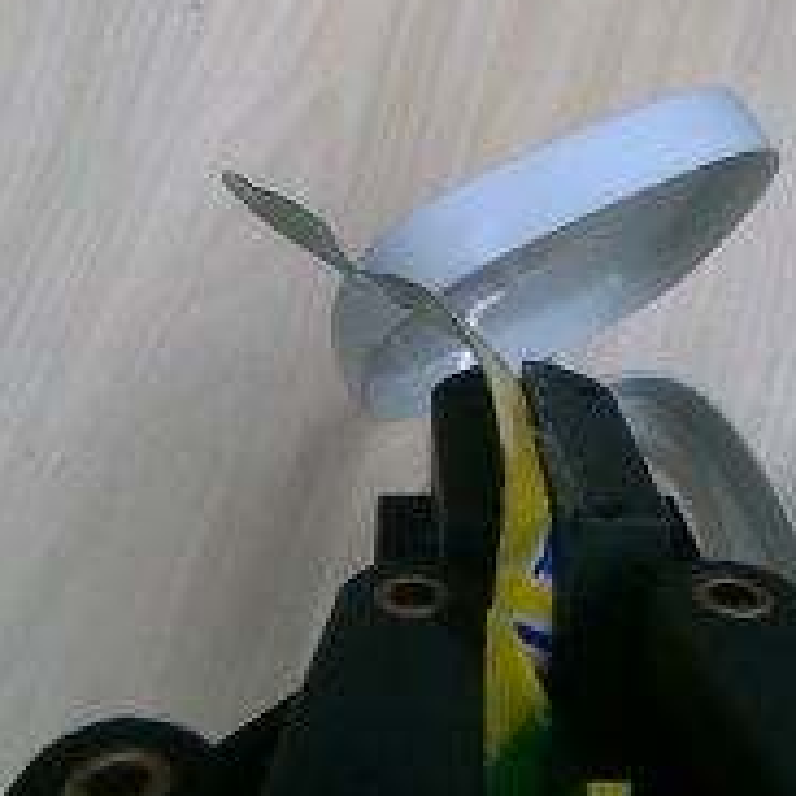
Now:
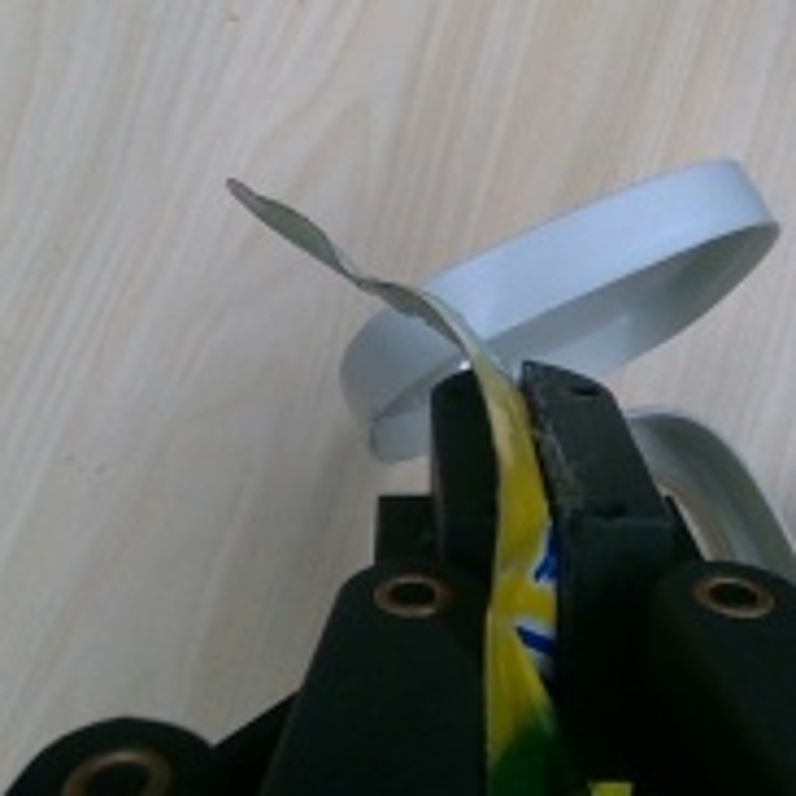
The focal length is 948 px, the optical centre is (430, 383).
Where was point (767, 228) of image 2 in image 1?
[766, 156]
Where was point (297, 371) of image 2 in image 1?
[268, 361]
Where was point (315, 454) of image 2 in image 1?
[286, 445]
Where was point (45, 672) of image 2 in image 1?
[3, 676]
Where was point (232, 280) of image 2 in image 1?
[200, 269]
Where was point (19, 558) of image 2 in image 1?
out of view
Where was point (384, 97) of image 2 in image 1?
[354, 87]
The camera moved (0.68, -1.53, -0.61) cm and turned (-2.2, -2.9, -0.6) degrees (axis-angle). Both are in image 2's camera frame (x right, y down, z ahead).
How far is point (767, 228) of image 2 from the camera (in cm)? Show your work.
In image 1: (766, 156)
Lens distortion: small
Without the rotation = (766, 156) rotated by (2.2, 2.9, 0.6) degrees = (827, 116)
Parallax in y = 116 - 228 = -112 px
Pixels from centre = 116 - 383 = -267 px
Depth = (focal length × move down - pixels from centre × move ahead) / parallax = (948 × (-1.53) - (-267) × (-0.61)) / (-112) = (-1450.44 - 162.87) / (-112) = -1613.31 / (-112) = 14.4 cm
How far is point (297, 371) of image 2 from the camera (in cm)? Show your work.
In image 1: (268, 361)
Lens distortion: small
Without the rotation = (268, 361) rotated by (2.2, 2.9, 0.6) degrees = (317, 323)
Parallax in y = 323 - 371 = -48 px
Pixels from centre = 323 - 383 = -60 px
Depth = (focal length × move down - pixels from centre × move ahead) / parallax = (948 × (-1.53) - (-60) × (-0.61)) / (-48) = (-1450.44 - 36.6) / (-48) = -1487.04 / (-48) = 31.0 cm
